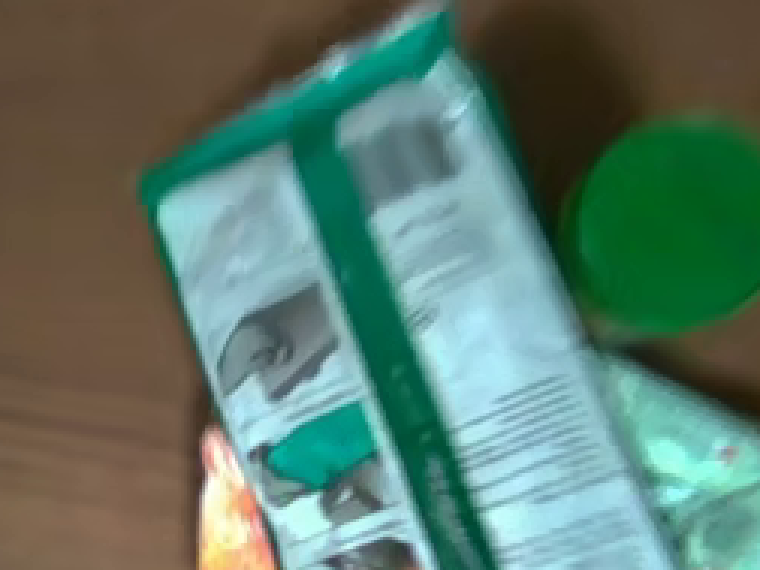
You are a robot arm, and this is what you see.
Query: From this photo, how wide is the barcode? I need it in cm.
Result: 3.3
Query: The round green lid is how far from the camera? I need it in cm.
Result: 30.9
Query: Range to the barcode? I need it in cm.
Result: 35.6
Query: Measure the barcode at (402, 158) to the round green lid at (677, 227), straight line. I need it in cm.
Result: 9.8
